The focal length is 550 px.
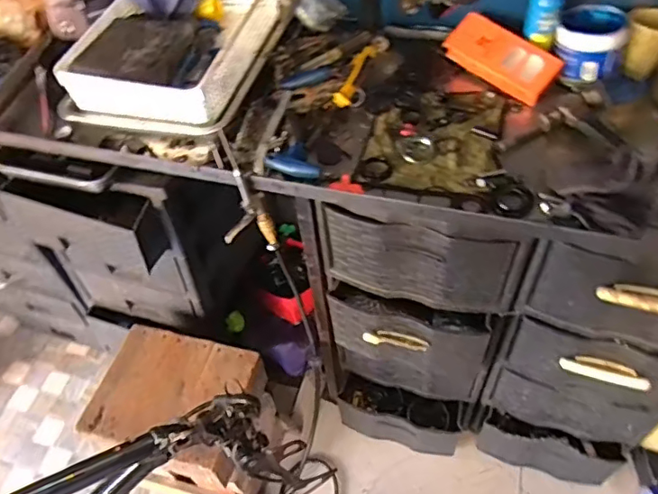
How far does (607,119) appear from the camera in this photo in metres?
0.864

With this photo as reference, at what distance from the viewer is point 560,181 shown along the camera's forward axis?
0.765 meters

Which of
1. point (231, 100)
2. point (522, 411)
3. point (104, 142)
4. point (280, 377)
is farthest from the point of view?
point (280, 377)

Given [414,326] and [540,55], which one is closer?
[540,55]

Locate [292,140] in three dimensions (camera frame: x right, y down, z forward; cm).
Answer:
(-5.7, -16.6, 85.9)

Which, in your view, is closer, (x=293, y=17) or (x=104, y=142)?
(x=104, y=142)

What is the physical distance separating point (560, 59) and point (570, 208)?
31.0 centimetres

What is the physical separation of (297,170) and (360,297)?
324mm

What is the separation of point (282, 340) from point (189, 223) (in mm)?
489

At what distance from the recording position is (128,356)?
117.5cm

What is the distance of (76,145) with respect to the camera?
2.979 feet

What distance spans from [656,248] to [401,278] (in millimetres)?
382

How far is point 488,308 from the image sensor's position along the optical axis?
94.5 cm

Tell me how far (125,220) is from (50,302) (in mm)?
558

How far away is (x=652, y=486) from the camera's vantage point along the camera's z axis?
1237mm

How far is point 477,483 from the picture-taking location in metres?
1.317

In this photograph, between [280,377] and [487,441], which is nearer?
[487,441]

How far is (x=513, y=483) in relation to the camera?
4.300ft

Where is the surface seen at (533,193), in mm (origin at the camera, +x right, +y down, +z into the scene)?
(284, -74, 768)

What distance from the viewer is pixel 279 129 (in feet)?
2.840

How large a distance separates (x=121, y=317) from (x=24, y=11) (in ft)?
2.403

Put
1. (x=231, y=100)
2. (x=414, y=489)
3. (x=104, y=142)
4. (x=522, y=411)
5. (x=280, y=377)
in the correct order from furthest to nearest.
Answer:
(x=280, y=377)
(x=414, y=489)
(x=522, y=411)
(x=104, y=142)
(x=231, y=100)

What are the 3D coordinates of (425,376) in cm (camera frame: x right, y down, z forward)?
(21.1, 28.2, 120.7)
